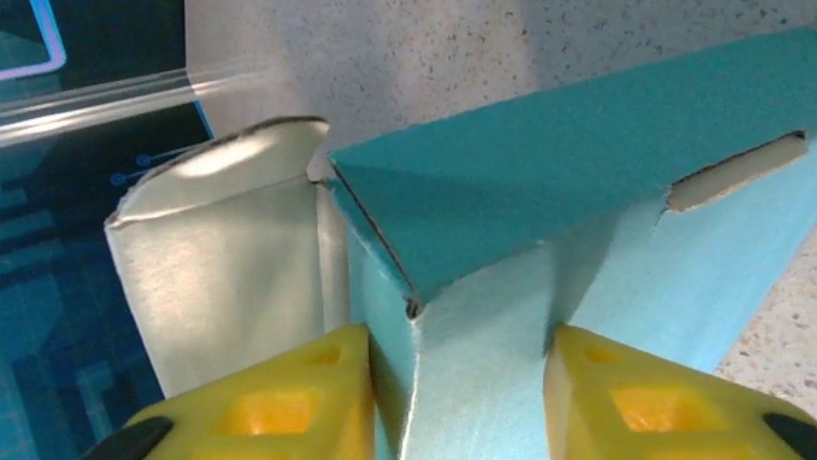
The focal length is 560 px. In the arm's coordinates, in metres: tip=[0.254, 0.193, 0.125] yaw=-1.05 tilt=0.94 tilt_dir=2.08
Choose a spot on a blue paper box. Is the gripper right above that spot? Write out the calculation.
Blue paper box: pixel (634, 205)
Where the gripper would land: (464, 359)
Offset right in the image ≈ 0.012 m
Offset up in the image ≈ 0.027 m
Image right, in the arm's axes = (cos(yaw), sin(yaw)) = (cos(-1.05), sin(-1.05)) = (0.498, -0.867)
Image up, in the arm's axes = (-sin(yaw), cos(yaw)) = (0.867, 0.498)
Move = offset right · image right + offset up · image up = 0.012 · (0.498, -0.867) + 0.027 · (0.867, 0.498) = (0.029, 0.003) m
Target = tip + move = (0.254, 0.193) + (0.029, 0.003) = (0.283, 0.196) m
Length of the move = √(0.029² + 0.003²) = 0.029 m
Lined up (within 0.02 m)? 0.029 ≥ 0.02, so no
